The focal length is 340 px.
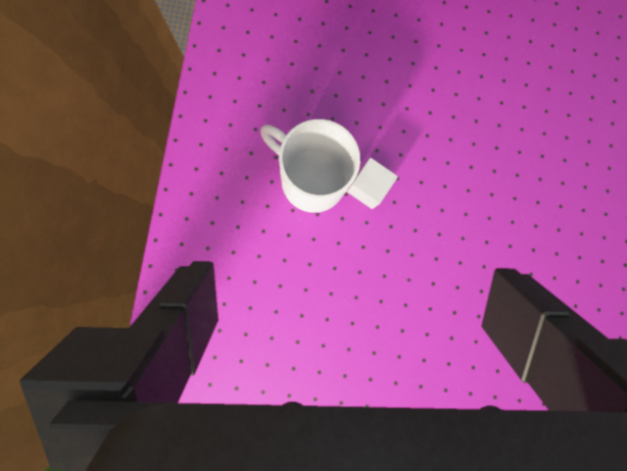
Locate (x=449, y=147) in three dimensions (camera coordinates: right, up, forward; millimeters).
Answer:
(184, 119, 467)

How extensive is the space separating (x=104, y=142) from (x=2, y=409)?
507 mm

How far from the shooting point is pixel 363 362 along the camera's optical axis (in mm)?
435

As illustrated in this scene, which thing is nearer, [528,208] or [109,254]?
[528,208]

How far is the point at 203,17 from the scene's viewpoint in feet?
1.513

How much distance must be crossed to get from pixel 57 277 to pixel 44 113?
29.1cm

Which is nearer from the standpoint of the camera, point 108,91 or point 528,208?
point 528,208

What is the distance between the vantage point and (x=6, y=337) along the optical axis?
0.545m

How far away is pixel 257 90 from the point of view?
17.99 inches

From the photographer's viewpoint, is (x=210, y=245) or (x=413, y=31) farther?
(x=413, y=31)

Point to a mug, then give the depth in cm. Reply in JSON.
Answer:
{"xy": [314, 162], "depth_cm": 44.9}

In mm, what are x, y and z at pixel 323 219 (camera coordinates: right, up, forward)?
(13, 21, 448)

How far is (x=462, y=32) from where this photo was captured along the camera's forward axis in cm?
48.3

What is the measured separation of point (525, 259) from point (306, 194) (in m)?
0.318

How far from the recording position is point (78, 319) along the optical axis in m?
0.731

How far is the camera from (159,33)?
2.883 ft

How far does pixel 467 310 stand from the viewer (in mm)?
449

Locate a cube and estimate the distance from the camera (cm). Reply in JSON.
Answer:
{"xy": [372, 183], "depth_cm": 41.5}

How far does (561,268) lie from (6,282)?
2.648 ft
